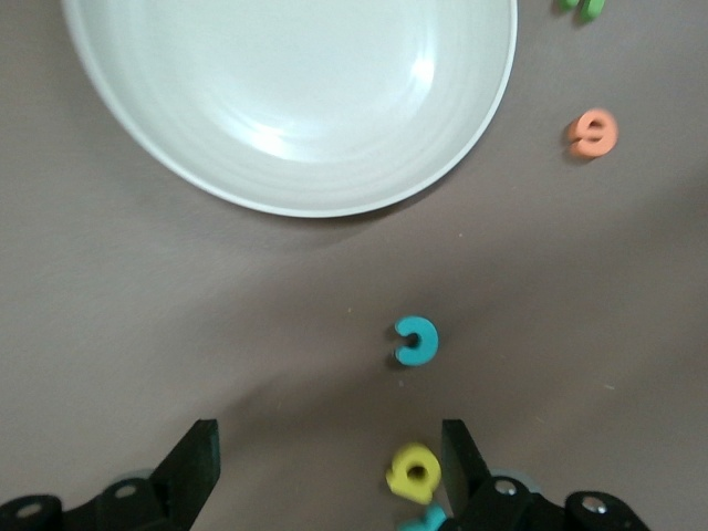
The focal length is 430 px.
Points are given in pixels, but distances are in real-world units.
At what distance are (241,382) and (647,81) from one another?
28.9cm

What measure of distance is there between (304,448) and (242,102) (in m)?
0.174

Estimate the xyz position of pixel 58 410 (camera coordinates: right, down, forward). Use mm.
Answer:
(-138, 65, 196)

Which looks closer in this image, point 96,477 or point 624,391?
point 96,477

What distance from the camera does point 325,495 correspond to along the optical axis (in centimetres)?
21.9

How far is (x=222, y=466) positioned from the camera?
0.688 ft

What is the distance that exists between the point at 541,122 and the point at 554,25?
0.056m

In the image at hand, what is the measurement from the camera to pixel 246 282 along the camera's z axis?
8.37 inches

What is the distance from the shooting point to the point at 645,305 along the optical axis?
25.5cm

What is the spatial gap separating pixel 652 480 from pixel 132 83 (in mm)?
354

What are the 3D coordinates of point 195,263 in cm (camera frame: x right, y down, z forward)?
(-7.9, -0.3, 20.8)

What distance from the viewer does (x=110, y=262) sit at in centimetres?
20.1

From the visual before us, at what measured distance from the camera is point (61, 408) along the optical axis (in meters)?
0.197

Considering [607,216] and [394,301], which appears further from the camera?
[607,216]

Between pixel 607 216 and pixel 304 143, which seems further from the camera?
pixel 607 216

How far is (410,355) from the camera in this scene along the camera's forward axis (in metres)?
0.223

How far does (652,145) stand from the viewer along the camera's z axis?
255 mm
